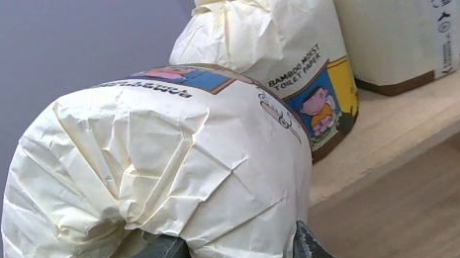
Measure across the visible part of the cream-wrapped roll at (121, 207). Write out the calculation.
Actual size ≈ 9.8 cm
Edge pixels: (5, 193), (295, 228)
Apparent size = √((295 − 5)² + (228 − 193)²) = 292 px
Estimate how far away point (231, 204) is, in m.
0.116
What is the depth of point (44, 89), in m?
0.545
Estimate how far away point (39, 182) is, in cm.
12.6
